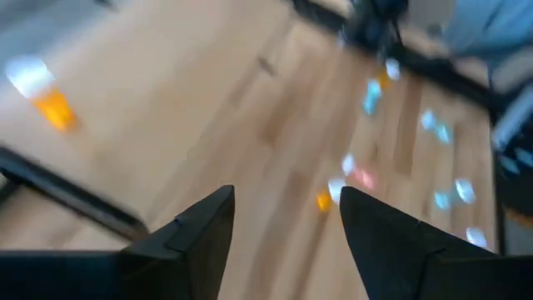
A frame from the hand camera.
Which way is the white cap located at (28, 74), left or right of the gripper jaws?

The white cap located at (28, 74) lies to the gripper's left.

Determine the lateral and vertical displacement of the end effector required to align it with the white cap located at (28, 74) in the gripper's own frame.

To line the gripper up with the white cap located at (28, 74) in its own frame, it should move 19.9 cm left and 4.1 cm up.

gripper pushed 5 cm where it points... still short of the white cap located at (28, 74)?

yes

